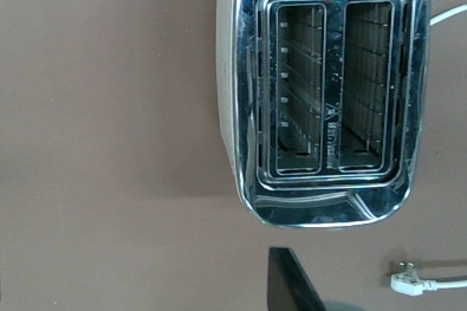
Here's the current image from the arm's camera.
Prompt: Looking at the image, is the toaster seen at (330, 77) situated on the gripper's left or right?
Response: To line up with the toaster seen at (330, 77), the gripper must shift right.

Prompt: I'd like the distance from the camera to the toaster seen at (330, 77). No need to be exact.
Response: The toaster seen at (330, 77) has a depth from the camera of 361 mm.

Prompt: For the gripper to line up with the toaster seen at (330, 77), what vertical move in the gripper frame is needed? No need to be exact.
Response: Viewed through the wrist-mounted camera, the toaster seen at (330, 77) is displaced vertically from the gripper's boresight by 47 mm up.

